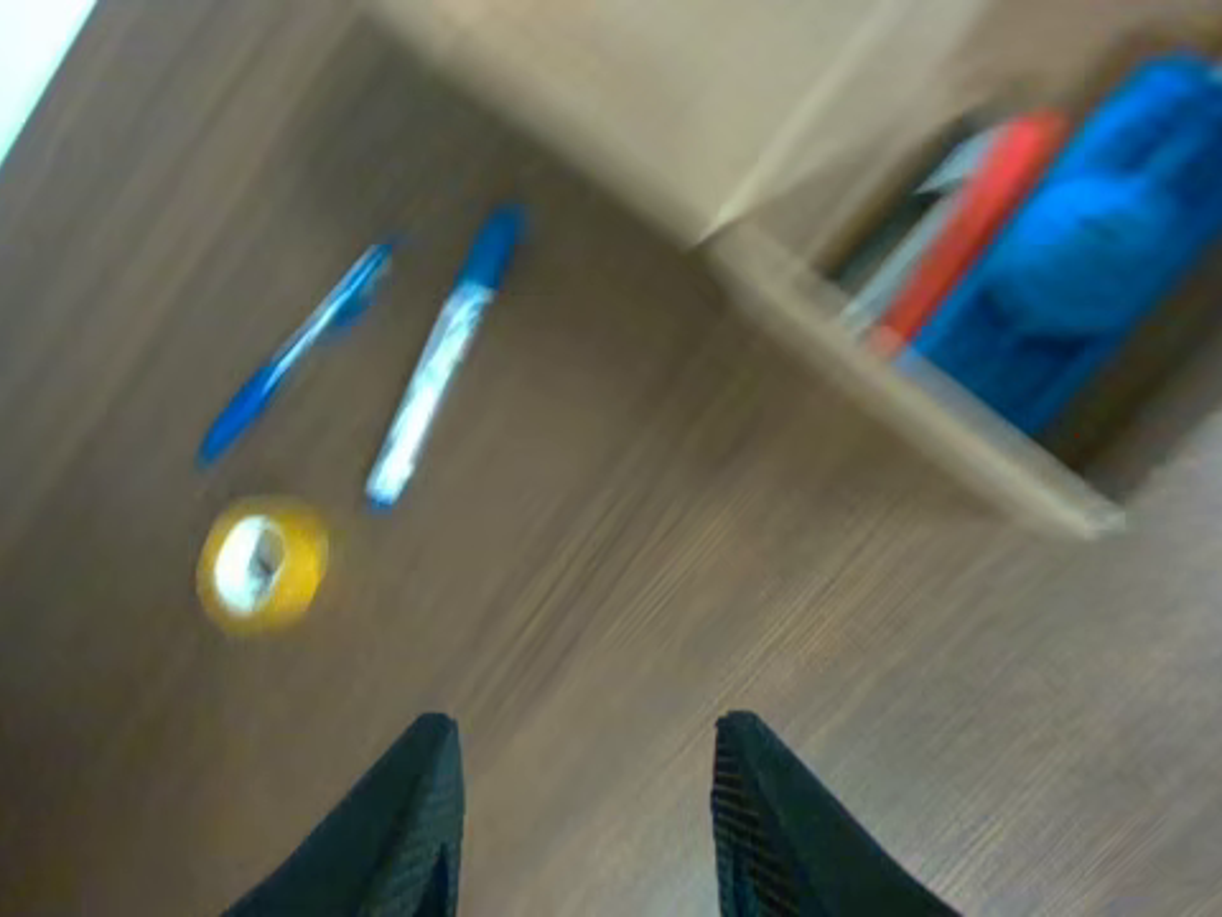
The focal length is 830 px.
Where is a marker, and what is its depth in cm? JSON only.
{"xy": [502, 230], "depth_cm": 35.9}
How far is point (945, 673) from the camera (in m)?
0.314
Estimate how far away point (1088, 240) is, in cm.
27.7
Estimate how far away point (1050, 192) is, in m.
0.281
